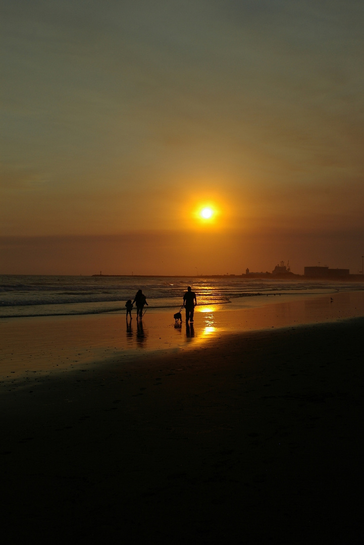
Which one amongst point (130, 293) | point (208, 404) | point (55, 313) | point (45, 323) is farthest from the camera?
point (130, 293)

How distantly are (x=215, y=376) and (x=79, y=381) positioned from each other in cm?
298

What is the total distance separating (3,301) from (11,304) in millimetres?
3225

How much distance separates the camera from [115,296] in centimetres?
5156

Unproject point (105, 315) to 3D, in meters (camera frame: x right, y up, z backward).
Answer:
(-4.95, -2.75, -28.03)

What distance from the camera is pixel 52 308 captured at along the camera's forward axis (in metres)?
32.4

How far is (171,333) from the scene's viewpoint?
18.4 metres

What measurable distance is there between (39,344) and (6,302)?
24621mm

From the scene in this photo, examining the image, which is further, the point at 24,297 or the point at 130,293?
the point at 130,293

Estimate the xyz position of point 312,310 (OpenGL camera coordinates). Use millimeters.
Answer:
(8981, -2593, -29953)

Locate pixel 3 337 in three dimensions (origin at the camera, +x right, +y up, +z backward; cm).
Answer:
(-694, -252, -1691)

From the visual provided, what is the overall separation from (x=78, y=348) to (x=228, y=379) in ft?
22.5

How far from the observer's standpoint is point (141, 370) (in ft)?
34.6

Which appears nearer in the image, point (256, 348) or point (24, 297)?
point (256, 348)

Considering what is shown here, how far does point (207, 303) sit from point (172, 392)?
33882 millimetres

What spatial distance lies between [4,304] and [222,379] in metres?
31.3

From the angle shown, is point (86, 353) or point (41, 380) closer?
point (41, 380)

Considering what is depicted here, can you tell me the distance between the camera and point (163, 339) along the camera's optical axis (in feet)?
54.0

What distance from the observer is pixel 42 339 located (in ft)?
53.3

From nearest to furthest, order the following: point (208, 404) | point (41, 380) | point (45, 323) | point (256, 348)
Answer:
point (208, 404) < point (41, 380) < point (256, 348) < point (45, 323)

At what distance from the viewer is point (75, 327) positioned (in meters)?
20.4

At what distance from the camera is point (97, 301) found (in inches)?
1694

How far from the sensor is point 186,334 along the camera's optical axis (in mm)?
17797
